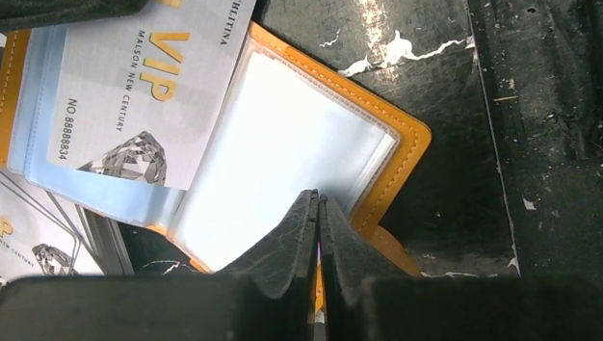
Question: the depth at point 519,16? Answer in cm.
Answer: 12.3cm

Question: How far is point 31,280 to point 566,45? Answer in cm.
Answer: 14.0cm

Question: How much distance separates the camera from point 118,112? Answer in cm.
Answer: 15.1cm

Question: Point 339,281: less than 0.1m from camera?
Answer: yes

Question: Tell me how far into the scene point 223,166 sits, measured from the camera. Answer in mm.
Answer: 161mm

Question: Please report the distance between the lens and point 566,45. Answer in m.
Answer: 0.119m

